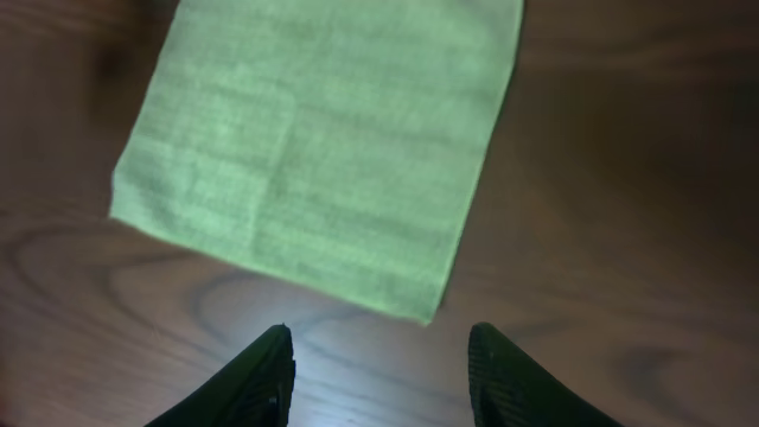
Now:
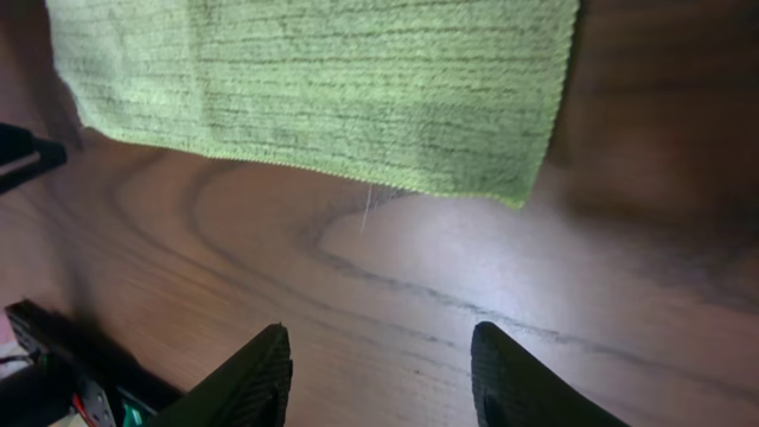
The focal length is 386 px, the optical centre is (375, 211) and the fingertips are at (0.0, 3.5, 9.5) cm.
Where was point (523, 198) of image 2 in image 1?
[429, 320]
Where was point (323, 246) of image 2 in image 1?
[307, 335]
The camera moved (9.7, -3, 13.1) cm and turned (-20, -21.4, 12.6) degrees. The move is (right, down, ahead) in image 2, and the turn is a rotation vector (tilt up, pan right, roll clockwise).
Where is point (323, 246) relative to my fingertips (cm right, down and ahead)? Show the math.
Match in image 1: (307, 335)
Lens distortion: small
Corrected for the turn = (307, 335) rotated by (20, 21.4, -12.6) degrees = (466, 192)
Disparity in x = 466 - 323 = 143 px
Pixels from centre = 466 - 375 = 91 px
Depth = (focal length * move right - pixels from centre * move ahead) / disparity = (386 * 9.7 - 91 * 13.1) / 143 = (3744.2 - 1192.1) / 143 = 2552.1 / 143 = 17.8 cm
Right of the camera = (x - centre x) * depth / focal length = (323 - 375) * 17.8 / 386 = -2.4 cm
Down from the camera = (y - centre y) * depth / focal length = (246 - 211) * 17.8 / 386 = 1.6 cm
From the fingertips = (right, down, depth) - fingertips = (-2.4, 1.6, 17.8) - (0.0, 3.5, 9.5) = (-2.4, -1.9, 8.3) cm
Would the fingertips close on that exact spot? no
